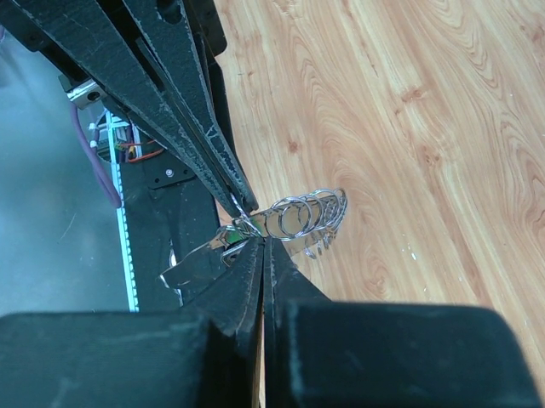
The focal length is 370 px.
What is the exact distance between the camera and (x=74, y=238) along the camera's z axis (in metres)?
0.475

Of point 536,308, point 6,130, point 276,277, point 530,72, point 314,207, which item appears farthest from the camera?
point 6,130

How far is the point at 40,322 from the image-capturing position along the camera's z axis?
3.3 centimetres

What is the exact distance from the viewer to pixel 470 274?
410 mm

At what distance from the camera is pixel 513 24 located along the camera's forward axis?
0.488 metres

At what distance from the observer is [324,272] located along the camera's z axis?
0.430 m

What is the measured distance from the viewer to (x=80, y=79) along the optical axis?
6.40 inches

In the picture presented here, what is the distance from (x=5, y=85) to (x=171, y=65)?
604 millimetres

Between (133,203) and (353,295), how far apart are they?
0.301m

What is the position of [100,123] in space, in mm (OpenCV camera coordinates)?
(-248, -116, 518)

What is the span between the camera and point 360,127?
18.65 inches

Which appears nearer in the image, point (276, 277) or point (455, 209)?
point (276, 277)

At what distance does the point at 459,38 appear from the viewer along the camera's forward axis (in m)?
0.491

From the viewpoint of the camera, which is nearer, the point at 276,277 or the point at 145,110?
the point at 276,277

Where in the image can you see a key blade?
(191, 266)

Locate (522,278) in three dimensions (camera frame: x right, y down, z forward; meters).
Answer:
(0.273, 0.081, 0.403)

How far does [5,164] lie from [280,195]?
0.408 metres
